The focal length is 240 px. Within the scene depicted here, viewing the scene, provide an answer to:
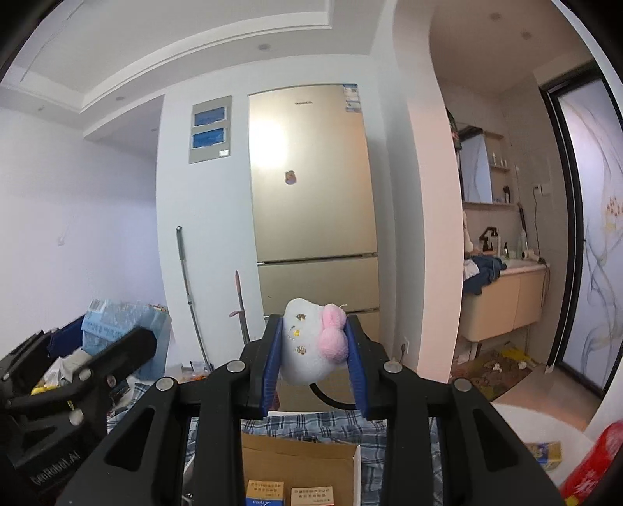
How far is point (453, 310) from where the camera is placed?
3.597ft

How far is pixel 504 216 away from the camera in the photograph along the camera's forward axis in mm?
1405

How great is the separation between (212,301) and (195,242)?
0.438m

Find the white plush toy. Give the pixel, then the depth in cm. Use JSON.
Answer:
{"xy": [307, 346], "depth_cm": 10.4}

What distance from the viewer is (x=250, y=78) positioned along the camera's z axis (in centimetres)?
138.5

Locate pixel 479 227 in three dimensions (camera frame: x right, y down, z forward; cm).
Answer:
(123.8, -23.6, 142.6)

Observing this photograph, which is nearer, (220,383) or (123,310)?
(220,383)

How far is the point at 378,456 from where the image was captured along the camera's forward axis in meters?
0.271

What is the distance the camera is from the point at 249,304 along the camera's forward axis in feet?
5.205

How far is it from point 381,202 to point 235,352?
149.4 cm

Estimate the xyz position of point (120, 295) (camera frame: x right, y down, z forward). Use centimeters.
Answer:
(-238.0, 43.9, 227.3)

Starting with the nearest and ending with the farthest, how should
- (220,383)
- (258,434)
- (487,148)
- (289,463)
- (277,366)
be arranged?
1. (220,383)
2. (277,366)
3. (289,463)
4. (258,434)
5. (487,148)

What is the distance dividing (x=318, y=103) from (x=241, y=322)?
1.190m

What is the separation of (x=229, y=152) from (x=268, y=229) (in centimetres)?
85.3

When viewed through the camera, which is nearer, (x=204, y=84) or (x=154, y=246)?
(x=204, y=84)

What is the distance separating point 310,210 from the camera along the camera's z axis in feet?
3.245

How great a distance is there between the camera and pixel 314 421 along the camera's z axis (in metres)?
0.384

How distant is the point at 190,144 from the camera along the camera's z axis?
1459 millimetres
